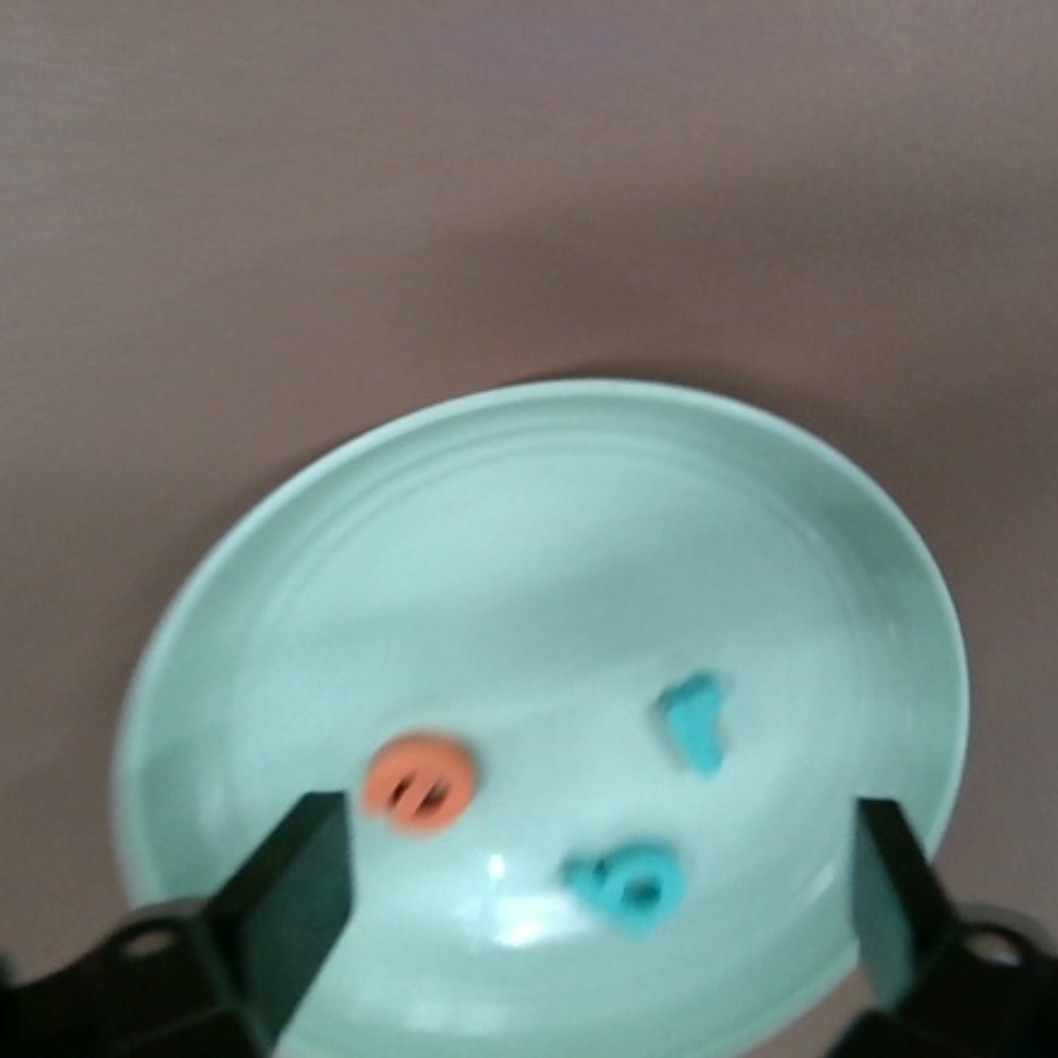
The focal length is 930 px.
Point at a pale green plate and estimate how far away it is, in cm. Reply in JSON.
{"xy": [507, 567], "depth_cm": 21.9}
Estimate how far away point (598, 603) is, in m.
0.23
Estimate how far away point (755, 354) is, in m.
0.22
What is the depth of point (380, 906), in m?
0.24
